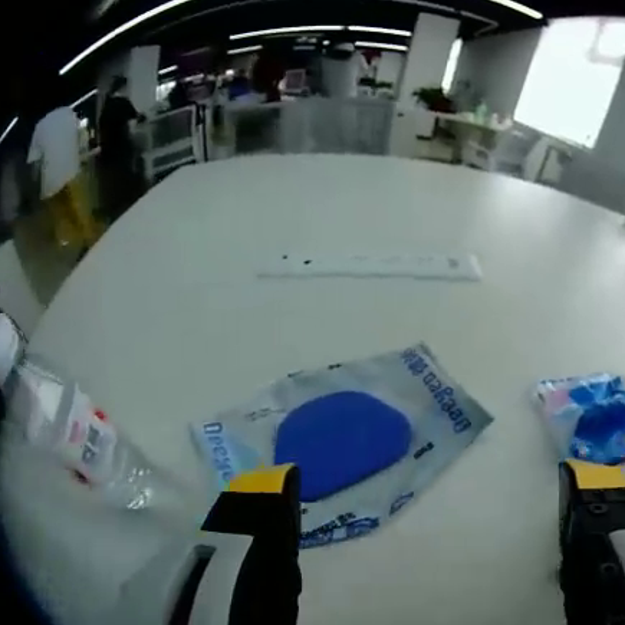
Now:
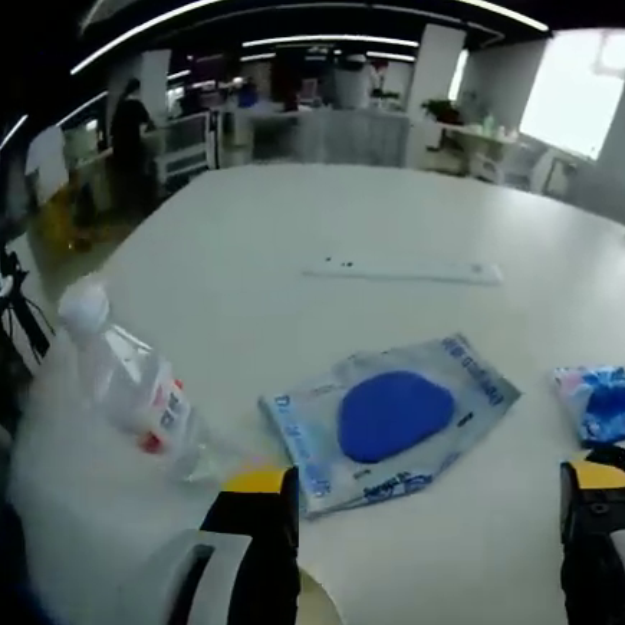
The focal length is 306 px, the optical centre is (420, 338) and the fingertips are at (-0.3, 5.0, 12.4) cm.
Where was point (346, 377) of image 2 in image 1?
[286, 398]
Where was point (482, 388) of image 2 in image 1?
[445, 412]
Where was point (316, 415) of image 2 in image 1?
[251, 445]
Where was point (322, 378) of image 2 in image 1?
[258, 400]
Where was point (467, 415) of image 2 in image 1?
[426, 445]
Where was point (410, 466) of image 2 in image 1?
[354, 506]
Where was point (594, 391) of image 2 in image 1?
[584, 412]
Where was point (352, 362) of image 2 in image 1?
[293, 381]
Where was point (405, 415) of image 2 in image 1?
[353, 445]
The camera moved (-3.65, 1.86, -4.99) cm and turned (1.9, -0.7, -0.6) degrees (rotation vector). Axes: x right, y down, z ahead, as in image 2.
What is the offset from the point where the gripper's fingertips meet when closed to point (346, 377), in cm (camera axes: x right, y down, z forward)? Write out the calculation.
Same point in image 1: (286, 398)
Lens distortion: too large to triangulate
Estimated depth ≈ 27.3 cm
Right of the camera ≈ -6.8 cm
Down from the camera ≈ 3.5 cm
Offset = (right, down, depth) - fingertips = (-6.8, 3.5, 27.3) - (-0.3, 5.0, 12.4) = (-6.5, -1.5, 14.9) cm
Between the fingers? no
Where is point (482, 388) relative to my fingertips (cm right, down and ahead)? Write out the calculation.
Same point in image 1: (445, 412)
Lens distortion: small
Corrected for the turn = (445, 412) rotated by (-1.9, 0.7, 0.6) degrees = (448, 423)
Parallax in y = 423 - 388 = 35 px
Pixels from centre = 423 - 338 = 85 px
Depth = (focal length × move down - pixels from centre × move ahead) / parallax = (306 × 1.86 - 85 × (-4.99)) / 35 = (569.16 - (-424.15)) / 35 = 993.31 / 35 = 28.4 cm
Right of the camera = (x - centre x) × depth / focal length = (482 - 420) × 28.4 / 306 = 5.8 cm
Down from the camera = (y - centre y) × depth / focal length = (388 - 338) × 28.4 / 306 = 4.6 cm
Offset = (right, down, depth) - fingertips = (5.8, 4.6, 28.4) - (-0.3, 5.0, 12.4) = (6.1, -0.4, 16.0) cm
Between the fingers? no
